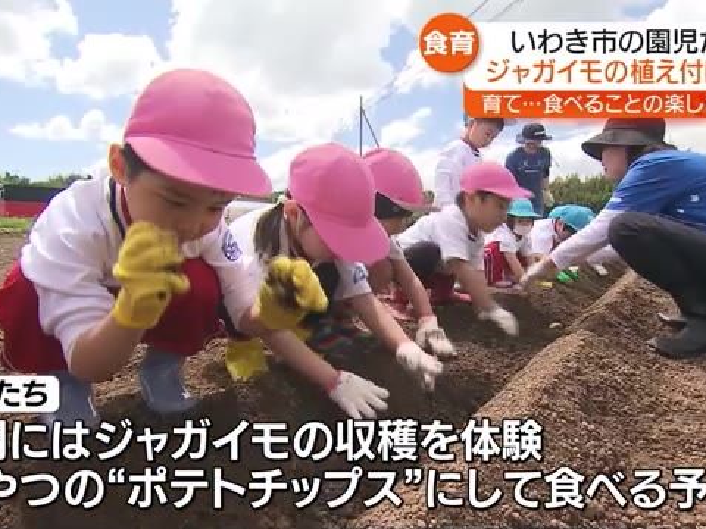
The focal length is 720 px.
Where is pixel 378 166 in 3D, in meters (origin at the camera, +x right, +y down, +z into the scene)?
(0.09, -0.34, 2.45)

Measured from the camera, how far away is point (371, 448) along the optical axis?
69.9 inches

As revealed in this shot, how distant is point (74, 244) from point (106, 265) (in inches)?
3.7

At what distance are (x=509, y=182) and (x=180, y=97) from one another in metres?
2.03

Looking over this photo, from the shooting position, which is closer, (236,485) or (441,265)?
(236,485)

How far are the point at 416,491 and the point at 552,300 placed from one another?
2814 mm

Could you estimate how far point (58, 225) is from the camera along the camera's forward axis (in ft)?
4.82

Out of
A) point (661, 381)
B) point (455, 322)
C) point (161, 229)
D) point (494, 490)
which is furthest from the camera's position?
point (455, 322)

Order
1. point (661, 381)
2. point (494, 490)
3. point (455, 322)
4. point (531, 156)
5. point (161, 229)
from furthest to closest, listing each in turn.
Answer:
point (531, 156) > point (455, 322) > point (661, 381) > point (494, 490) > point (161, 229)

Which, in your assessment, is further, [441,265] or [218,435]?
[441,265]

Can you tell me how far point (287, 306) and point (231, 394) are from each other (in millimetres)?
508

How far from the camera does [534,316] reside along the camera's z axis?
12.2 feet

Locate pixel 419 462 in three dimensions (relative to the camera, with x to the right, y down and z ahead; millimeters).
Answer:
(164, 487, 1762)

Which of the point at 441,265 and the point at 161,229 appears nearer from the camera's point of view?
the point at 161,229

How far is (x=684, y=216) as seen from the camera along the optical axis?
2.75 metres

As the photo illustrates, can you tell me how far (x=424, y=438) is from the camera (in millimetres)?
1828

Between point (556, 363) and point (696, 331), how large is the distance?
818mm

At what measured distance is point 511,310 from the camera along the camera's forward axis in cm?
367

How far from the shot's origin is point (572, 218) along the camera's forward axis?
5.37m

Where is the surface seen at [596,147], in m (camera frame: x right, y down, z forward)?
(1.03, -0.50, 3.05)

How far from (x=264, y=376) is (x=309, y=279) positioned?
0.70m

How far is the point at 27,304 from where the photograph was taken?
153 centimetres

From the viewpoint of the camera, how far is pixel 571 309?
4.19 meters
